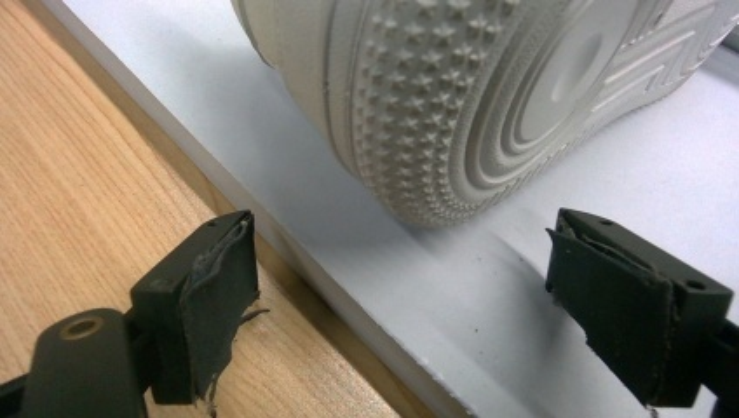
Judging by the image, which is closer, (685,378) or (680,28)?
(685,378)

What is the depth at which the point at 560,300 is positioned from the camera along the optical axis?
98 millimetres

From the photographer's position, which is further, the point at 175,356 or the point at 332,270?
the point at 332,270

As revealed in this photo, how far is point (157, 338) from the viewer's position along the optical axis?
62 mm

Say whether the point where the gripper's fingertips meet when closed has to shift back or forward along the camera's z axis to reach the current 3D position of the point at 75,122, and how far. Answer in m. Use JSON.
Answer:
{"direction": "forward", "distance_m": 0.019}

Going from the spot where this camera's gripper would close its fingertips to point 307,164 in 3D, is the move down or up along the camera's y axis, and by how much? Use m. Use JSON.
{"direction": "up", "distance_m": 0.022}

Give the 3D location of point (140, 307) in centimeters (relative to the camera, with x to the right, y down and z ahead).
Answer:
(-3.7, 1.6, 6.1)

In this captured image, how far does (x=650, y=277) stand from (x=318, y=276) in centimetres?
7.3

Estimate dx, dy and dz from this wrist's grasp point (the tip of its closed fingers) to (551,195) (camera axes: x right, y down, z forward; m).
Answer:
(0.051, -0.013, 0.011)

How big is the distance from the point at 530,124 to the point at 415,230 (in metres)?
0.043

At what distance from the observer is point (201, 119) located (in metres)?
0.117

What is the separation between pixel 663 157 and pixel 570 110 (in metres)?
0.088

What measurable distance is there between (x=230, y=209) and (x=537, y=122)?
0.093 m

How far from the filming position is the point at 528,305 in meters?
0.100

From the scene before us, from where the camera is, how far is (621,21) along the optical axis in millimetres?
73

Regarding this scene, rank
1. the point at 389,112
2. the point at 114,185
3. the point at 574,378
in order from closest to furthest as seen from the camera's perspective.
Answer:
the point at 389,112 → the point at 574,378 → the point at 114,185

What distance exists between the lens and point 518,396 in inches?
3.43

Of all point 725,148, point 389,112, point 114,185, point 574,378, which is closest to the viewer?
point 389,112

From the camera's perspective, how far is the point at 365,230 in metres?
0.105

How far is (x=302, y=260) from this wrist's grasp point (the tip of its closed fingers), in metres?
0.029

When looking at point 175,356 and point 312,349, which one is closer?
point 175,356

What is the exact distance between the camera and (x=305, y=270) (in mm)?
106

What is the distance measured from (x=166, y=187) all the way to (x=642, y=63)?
0.150 metres

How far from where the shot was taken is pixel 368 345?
0.104 meters

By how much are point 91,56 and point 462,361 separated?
0.175 metres

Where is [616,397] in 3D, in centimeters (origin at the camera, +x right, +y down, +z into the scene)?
(5.9, 4.5, 8.9)

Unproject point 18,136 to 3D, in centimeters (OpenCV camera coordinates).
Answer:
(-11.7, -2.4, 12.5)
